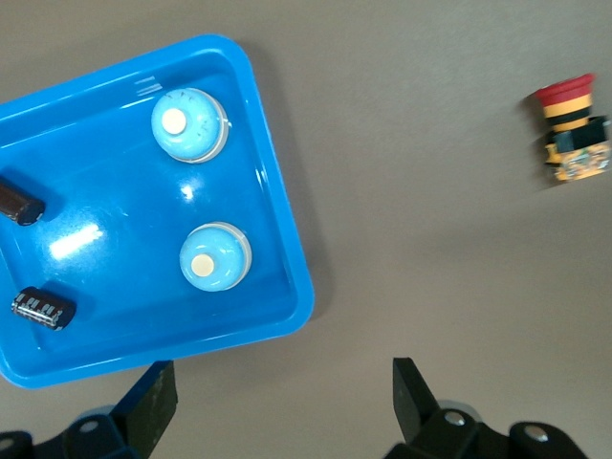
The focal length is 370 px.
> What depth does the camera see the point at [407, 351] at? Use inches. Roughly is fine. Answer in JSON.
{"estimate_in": 14}
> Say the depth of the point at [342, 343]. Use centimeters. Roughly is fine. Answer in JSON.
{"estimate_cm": 36}
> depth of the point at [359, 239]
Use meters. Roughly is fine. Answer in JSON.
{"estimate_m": 0.34}
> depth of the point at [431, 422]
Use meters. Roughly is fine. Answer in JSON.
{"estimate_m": 0.10}
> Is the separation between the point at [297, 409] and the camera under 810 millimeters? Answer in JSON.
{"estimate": true}
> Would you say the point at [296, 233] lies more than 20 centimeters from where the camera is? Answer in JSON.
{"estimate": true}
